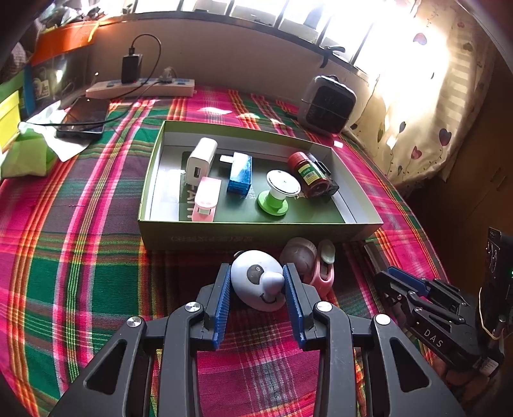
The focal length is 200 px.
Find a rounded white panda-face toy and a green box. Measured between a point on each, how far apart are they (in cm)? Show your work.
Rounded white panda-face toy: at (258, 280), depth: about 11.2 cm
Green box: at (256, 237), depth: about 14.9 cm
Gap across the image: about 2.2 cm
Depth gap = 14.9 - 11.2 = 3.7 cm
Total distance = sqrt(gap across the image^2 + depth gap^2) = sqrt(2.2^2 + 3.7^2) = 4.3 cm
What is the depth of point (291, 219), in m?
0.201
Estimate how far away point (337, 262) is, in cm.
18.6
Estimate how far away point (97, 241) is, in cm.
12.1
